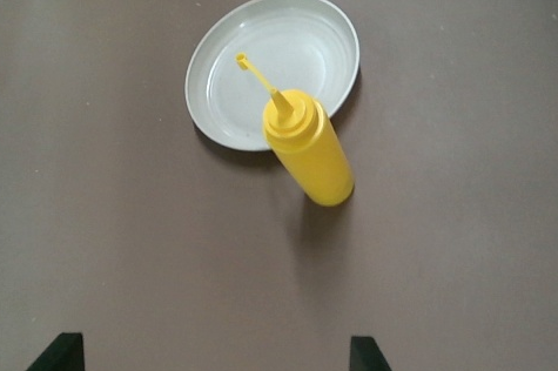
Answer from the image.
* **the yellow bottle forward separation from the jaw tips along the approach axis:** 0.153m
* **end effector aim correction toward the yellow bottle:** 0.045m right and 0.075m up
